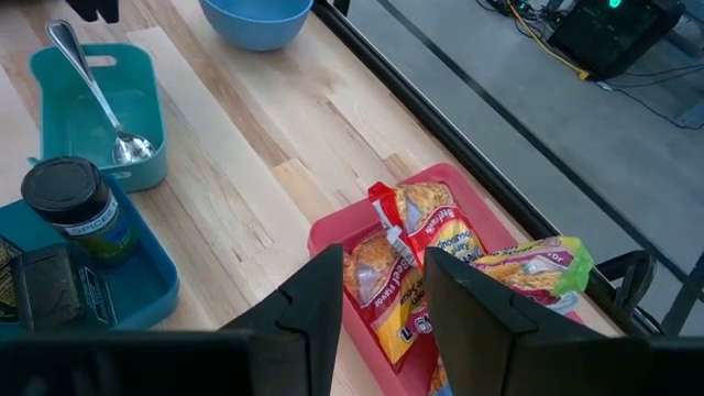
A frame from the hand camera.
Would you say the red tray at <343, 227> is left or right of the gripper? left
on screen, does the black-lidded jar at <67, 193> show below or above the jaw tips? above
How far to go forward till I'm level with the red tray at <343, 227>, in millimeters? 208 millimeters
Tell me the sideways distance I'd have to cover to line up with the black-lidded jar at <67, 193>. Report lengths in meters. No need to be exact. 0.20 meters left
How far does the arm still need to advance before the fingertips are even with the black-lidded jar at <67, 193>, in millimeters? 126 millimeters
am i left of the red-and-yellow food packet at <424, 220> yes
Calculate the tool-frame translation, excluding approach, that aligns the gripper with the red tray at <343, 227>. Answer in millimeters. 19 millimeters left; 86 millimeters down
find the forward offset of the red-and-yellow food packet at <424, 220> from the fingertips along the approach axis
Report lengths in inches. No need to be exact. 8 inches
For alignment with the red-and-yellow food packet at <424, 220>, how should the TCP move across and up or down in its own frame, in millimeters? 54 millimeters right; 76 millimeters down
